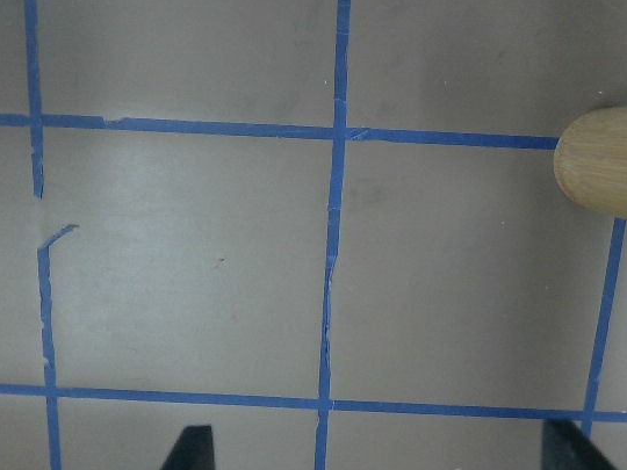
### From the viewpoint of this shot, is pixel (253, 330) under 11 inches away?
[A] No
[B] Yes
A

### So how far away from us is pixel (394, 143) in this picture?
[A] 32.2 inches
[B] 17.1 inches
B

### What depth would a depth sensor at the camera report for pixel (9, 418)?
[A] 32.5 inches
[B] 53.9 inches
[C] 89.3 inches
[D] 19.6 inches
D

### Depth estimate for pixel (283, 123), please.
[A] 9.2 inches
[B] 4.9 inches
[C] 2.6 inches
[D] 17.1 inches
D

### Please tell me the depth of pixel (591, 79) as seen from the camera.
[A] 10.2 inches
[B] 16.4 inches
B

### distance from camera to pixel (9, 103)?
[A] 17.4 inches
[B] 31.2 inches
A

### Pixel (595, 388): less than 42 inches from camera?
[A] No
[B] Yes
B

